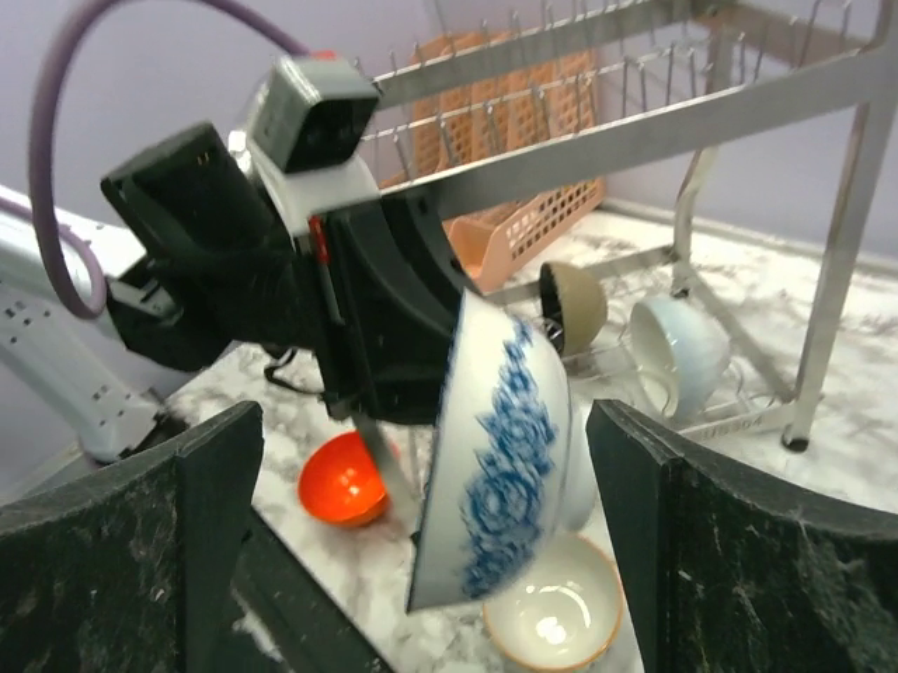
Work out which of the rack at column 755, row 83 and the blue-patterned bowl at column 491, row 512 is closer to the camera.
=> Should be the blue-patterned bowl.
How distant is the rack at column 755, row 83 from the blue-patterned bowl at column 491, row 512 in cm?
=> Roughly 29.2 cm.
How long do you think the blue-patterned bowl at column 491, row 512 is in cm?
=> Maybe 9.0 cm.
